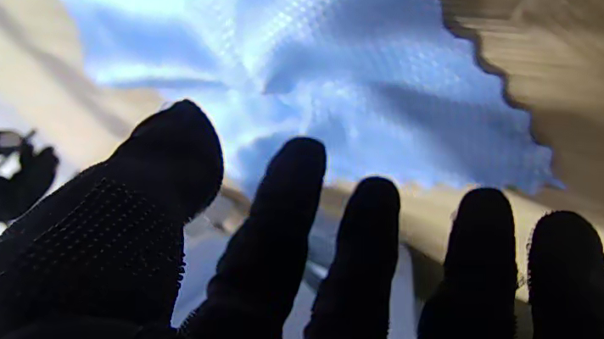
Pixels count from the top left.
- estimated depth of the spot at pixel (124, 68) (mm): 281
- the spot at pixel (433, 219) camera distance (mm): 223
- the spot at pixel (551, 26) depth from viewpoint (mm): 109
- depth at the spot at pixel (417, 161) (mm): 184
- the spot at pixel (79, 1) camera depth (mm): 271
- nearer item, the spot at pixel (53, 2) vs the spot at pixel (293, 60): spot at pixel (293, 60)
